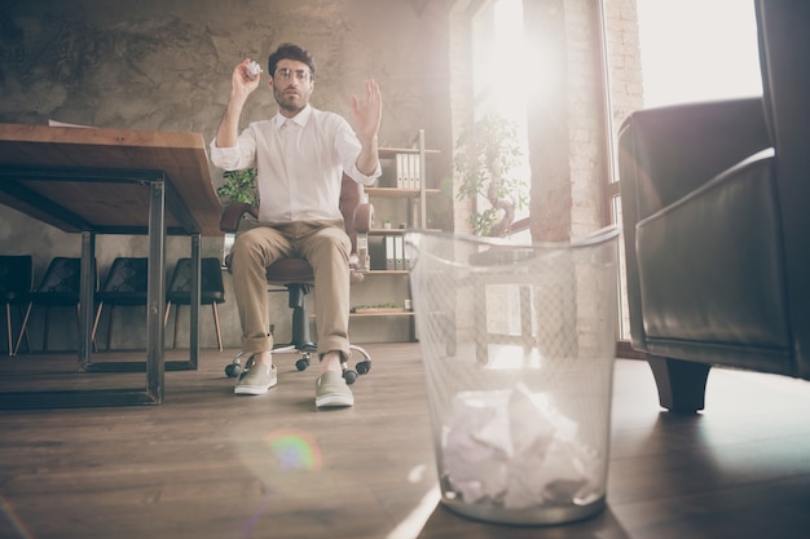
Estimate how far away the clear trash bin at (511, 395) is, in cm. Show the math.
Endpoints: (507, 241), (507, 524)
Real size ≈ 34.5 cm
Size in pixels = 524 - 241 = 283 px
Focal length ≈ 530 px
Depth = focal length * real size / size in pixels = 530 * 34.5 / 283 = 64.6 cm
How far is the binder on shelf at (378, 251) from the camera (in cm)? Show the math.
Endpoints: (376, 236), (378, 270)
Real size ≈ 31.0 cm
Size in pixels = sqrt((378 - 376)^2 + (270 - 236)^2) = 34 px
Depth = focal length * real size / size in pixels = 530 * 31.0 / 34 = 483.2 cm
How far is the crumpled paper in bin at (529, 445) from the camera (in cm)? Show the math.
Endpoints: (442, 451), (596, 451)
Real size ≈ 18.1 cm
Size in pixels = 596 - 442 = 154 px
Depth = focal length * real size / size in pixels = 530 * 18.1 / 154 = 62.3 cm
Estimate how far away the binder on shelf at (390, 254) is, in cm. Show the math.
Endpoints: (389, 235), (390, 270)
Real size ≈ 31.8 cm
Size in pixels = sqrt((390 - 389)^2 + (270 - 235)^2) = 35 px
Depth = focal length * real size / size in pixels = 530 * 31.8 / 35 = 481.5 cm
